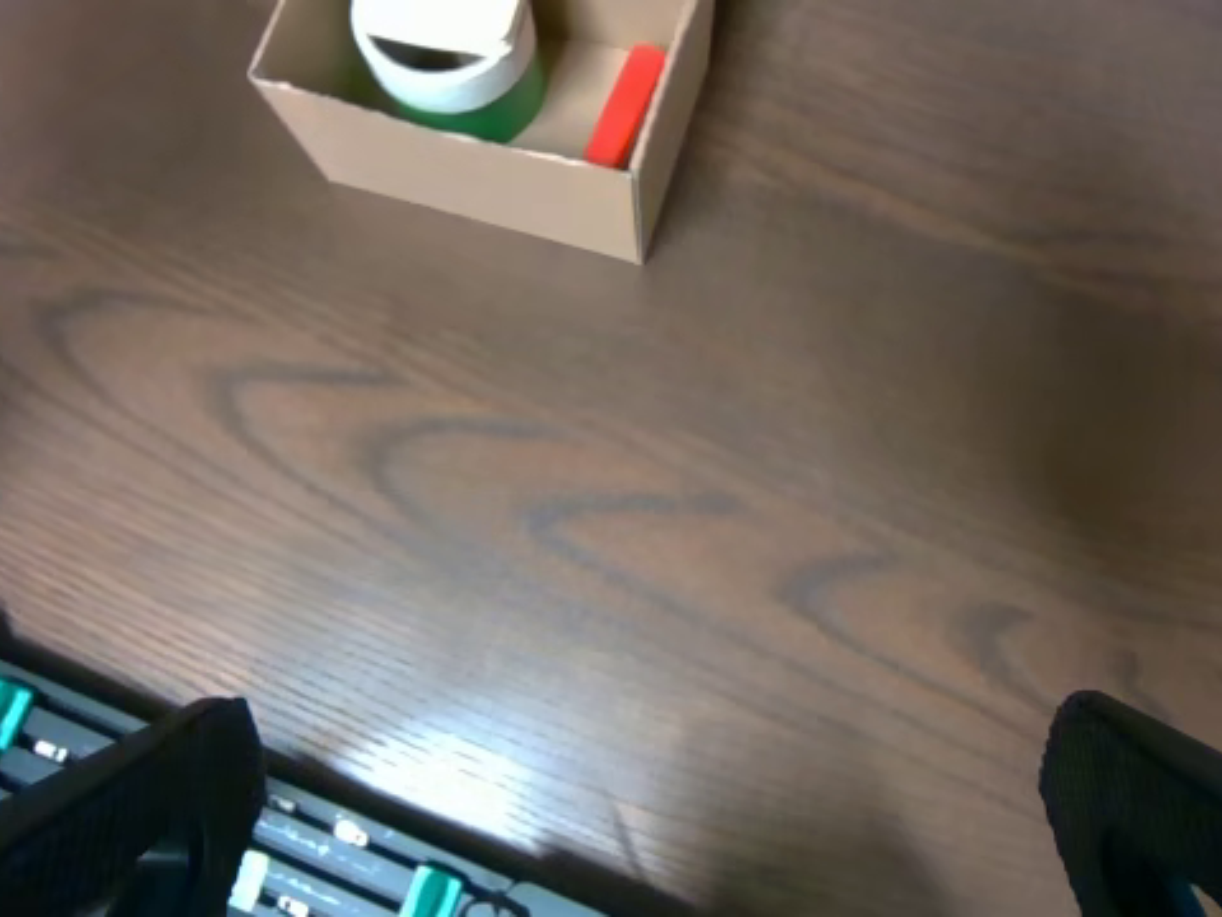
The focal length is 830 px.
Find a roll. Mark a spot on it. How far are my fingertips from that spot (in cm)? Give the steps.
Where the fingertips would meet: pixel (645, 758), depth ~ 9.5 cm
Roll: pixel (459, 92), depth ~ 41.3 cm
Ahead = object depth - fingertip depth = 41.3 - 9.5 = 31.8 cm
Right of the fingertips ~ -9.4 cm
Down from the fingertips ~ -21.6 cm
Distance = sqrt(ahead**2 + right**2 + down**2) = sqrt(31.8**2 + (-9.4)**2 + (-21.6)**2) = 39.6 cm
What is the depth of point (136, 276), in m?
0.469
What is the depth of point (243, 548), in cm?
43.8
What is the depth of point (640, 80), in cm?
44.1
